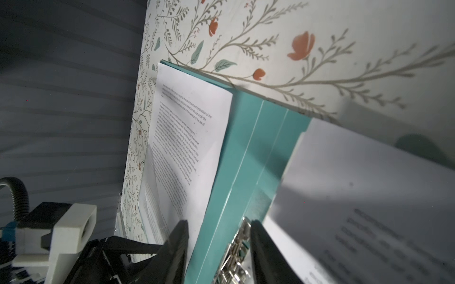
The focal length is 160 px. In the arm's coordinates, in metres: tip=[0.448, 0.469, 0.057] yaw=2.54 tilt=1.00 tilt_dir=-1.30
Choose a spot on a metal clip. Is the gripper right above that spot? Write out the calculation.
Metal clip: at (233, 273)
Spot straight below the gripper: (257, 213)
Gap right in the image ≈ -0.021 m
Gap up in the image ≈ -0.047 m
Image right, in the arm's axes = (cos(yaw), sin(yaw)) = (cos(2.54), sin(2.54)) = (-0.824, 0.566)
Image up, in the arm's axes = (-sin(yaw), cos(yaw)) = (-0.566, -0.824)
Move = gap right · image right + gap up · image up = -0.021 · (-0.824, 0.566) + (-0.047) · (-0.566, -0.824) = (0.044, 0.027) m
Goal = tip + move = (0.448, 0.469) + (0.044, 0.027) = (0.492, 0.496) m
Length of the move = √(0.044² + 0.027²) = 0.052 m
Lined up (within 0.02 m)? 0.052 ≥ 0.02, so no
